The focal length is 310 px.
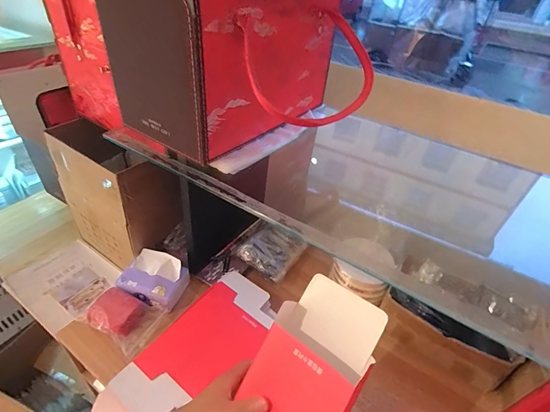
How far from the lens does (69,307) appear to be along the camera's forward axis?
29.65 inches

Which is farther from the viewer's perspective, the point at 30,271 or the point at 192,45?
the point at 30,271

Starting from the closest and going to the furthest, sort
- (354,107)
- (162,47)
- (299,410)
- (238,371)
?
1. (299,410)
2. (238,371)
3. (354,107)
4. (162,47)

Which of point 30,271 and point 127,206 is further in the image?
point 30,271

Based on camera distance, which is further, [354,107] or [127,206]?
[127,206]

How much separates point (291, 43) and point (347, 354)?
0.440 metres

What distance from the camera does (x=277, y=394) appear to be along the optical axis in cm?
34.2

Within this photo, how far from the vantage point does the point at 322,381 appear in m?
0.320

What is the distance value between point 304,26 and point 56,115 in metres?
0.632

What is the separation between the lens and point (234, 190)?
423mm

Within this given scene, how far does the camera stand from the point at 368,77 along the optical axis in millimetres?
475

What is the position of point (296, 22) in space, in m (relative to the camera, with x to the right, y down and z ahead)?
(0.031, -0.268, 0.452)

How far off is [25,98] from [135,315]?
2.298 ft

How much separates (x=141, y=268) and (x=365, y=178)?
563mm

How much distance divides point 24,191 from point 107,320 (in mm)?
950

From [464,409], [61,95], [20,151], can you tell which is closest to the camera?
[464,409]

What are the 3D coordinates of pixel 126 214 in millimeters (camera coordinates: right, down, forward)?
(-329, 18, 688)

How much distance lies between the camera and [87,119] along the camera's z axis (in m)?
0.744

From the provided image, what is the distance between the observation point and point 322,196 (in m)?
0.743

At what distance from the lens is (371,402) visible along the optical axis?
61.0 cm

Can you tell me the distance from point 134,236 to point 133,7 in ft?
1.547

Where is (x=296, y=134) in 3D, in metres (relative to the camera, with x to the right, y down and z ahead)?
(0.039, -0.127, 0.551)

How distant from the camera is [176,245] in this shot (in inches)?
32.08
